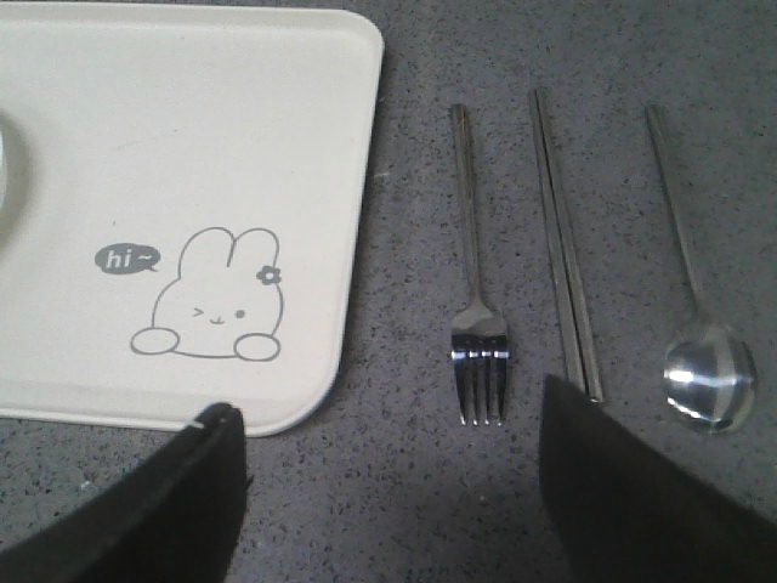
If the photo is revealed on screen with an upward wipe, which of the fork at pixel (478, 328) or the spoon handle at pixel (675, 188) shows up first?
the fork

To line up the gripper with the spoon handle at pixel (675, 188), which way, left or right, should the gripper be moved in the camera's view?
right

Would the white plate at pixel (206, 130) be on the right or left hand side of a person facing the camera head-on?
right

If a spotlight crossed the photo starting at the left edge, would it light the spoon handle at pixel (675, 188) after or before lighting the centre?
after

